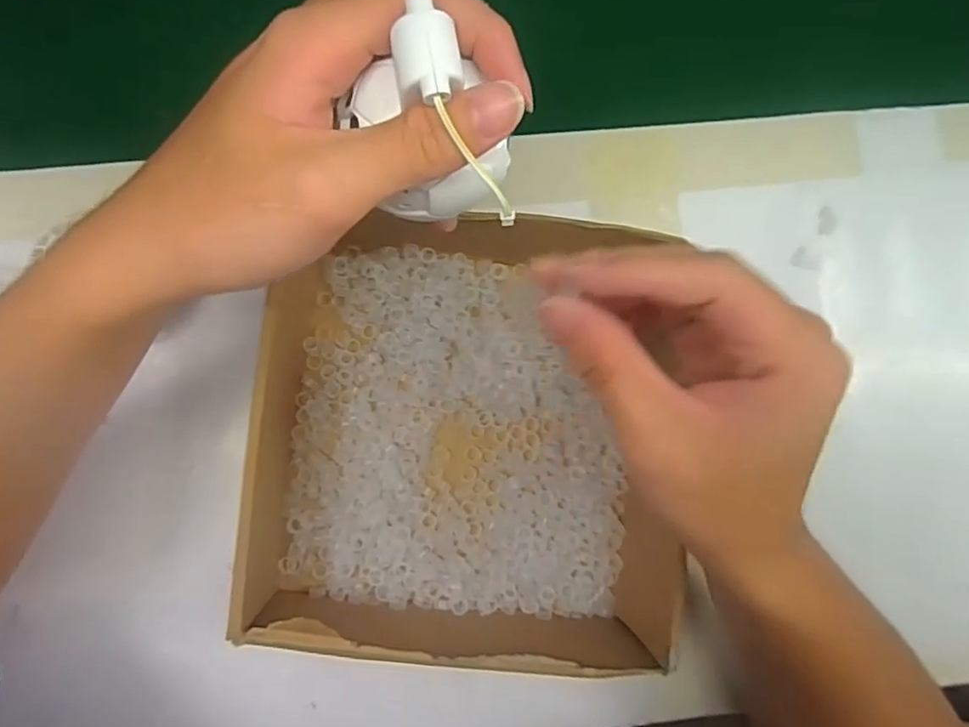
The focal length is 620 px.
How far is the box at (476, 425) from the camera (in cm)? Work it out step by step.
Endpoints: (467, 215), (467, 668)
Real size ≈ 23.2 cm
Size in pixels = 668 - 215 = 453 px
Distance = focal length * real size / size in pixels = 620 * 23.2 / 453 = 31.8 cm
